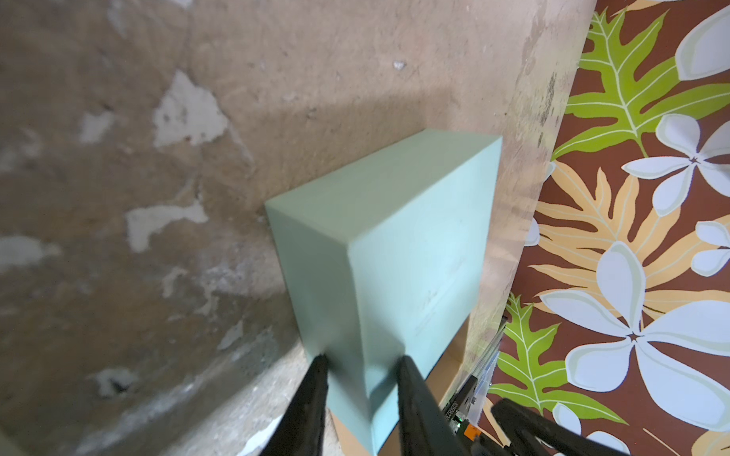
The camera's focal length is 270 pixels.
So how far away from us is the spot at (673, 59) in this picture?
40.8 centimetres

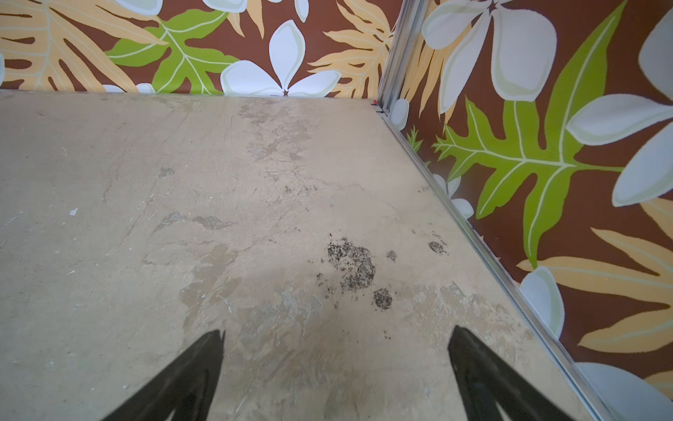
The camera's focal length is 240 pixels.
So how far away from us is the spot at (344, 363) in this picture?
18.7 centimetres

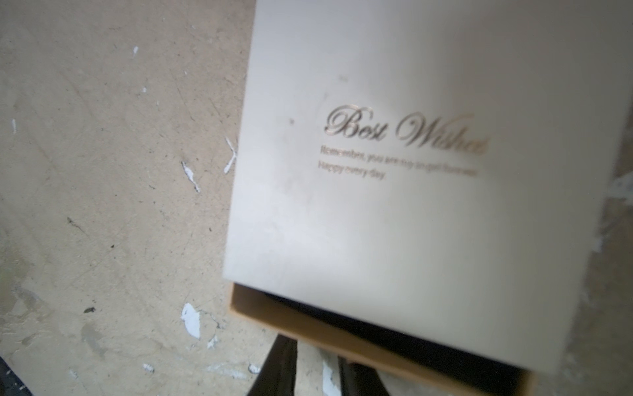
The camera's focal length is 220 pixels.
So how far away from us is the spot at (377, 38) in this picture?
5.8 centimetres

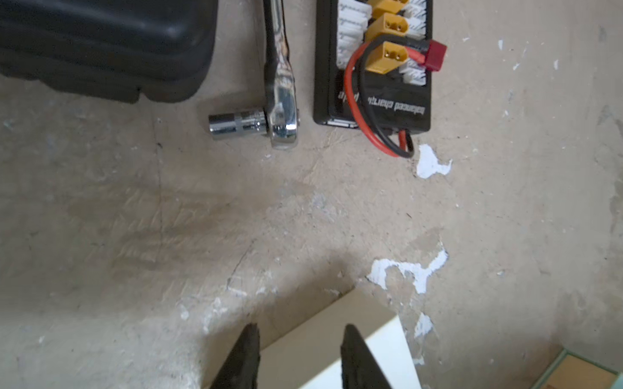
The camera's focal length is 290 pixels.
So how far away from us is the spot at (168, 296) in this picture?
12.8 centimetres

